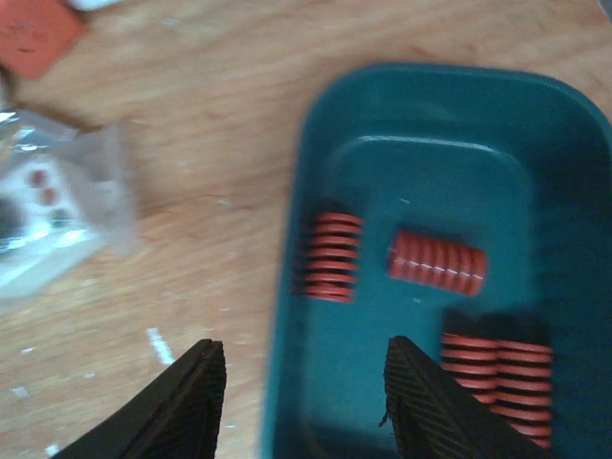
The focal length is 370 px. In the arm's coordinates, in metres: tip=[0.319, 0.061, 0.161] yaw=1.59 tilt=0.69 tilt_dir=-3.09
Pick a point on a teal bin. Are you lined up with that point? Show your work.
Teal bin: pixel (449, 86)
Going straight down, the gripper lands at: (316, 330)
Offset right in the image ≈ 0.077 m
Offset up in the image ≈ 0.135 m
Image right, in the arm's axes = (cos(yaw), sin(yaw)) = (cos(1.59), sin(1.59)) = (-0.019, 1.000)
Image up, in the arm's axes = (-sin(yaw), cos(yaw)) = (-1.000, -0.019)
Move = offset right × image right + offset up × image up = 0.077 × (-0.019, 1.000) + 0.135 × (-1.000, -0.019) = (-0.136, 0.074) m
New position = tip + move = (0.319, 0.061) + (-0.136, 0.074) = (0.183, 0.135) m
Distance to move = √((-0.136)² + 0.074²) = 0.155 m
Lined up (within 0.02 m)? 0.155 ≥ 0.02, so no
